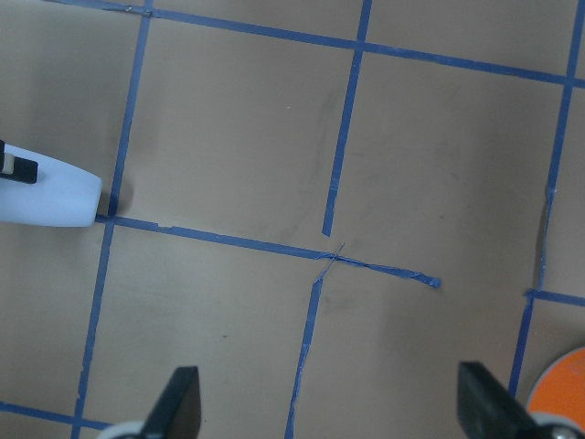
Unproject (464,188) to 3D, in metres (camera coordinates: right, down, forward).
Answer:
(0.190, -0.036, 0.471)

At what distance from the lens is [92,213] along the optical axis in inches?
17.03

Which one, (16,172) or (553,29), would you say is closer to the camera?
(16,172)

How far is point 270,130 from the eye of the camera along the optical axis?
476 mm

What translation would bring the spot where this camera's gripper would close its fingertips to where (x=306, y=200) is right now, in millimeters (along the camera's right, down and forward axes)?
(2, -81, 316)

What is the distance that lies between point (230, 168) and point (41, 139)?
220mm

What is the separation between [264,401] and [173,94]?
36.2cm

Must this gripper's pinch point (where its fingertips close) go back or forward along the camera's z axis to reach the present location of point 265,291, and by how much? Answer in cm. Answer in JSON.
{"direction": "forward", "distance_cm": 31.9}

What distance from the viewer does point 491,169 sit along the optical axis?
0.470 m

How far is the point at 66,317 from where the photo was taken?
486 mm

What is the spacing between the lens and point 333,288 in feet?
1.566

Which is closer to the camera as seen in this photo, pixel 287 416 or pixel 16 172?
pixel 16 172

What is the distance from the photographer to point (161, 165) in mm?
480

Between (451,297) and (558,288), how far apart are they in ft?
0.392

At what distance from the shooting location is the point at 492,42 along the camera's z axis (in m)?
0.467

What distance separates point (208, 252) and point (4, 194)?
0.207 metres

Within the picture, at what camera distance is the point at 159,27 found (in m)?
0.477

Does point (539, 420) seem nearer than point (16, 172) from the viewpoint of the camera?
No

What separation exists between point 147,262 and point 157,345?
0.311 ft

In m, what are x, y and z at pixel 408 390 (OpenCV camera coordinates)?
(0.129, 0.191, 0.477)

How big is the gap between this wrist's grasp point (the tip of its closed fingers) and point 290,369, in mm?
338

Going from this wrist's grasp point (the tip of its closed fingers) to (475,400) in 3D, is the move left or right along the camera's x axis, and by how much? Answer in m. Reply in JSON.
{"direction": "right", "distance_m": 0.044}

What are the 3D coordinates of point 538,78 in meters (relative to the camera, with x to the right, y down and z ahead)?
(0.271, -0.158, 0.466)

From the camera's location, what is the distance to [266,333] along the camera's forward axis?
48.0 centimetres

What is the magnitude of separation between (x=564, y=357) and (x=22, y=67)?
0.687 metres
